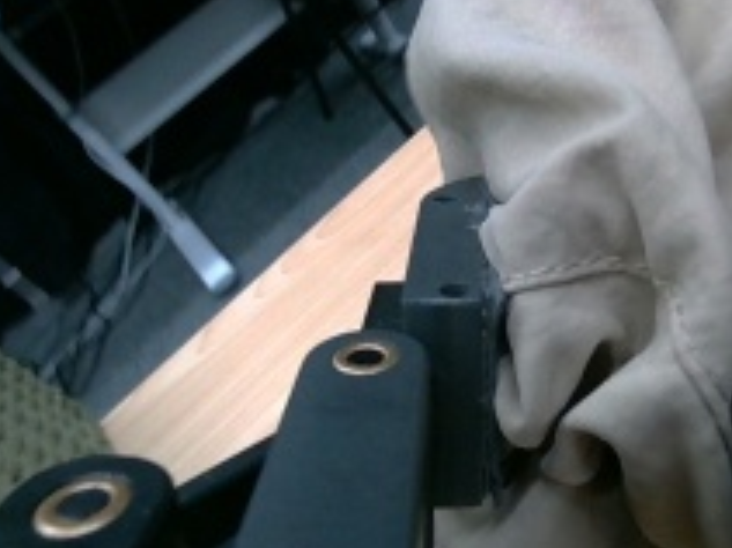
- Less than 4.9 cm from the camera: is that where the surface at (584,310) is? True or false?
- false
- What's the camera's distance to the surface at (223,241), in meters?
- around 1.892 m
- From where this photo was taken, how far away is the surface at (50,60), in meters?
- around 1.794 m
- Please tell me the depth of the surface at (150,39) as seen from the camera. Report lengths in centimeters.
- around 187.4 cm
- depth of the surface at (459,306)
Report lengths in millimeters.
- around 83 mm
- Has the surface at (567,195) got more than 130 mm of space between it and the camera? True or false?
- false
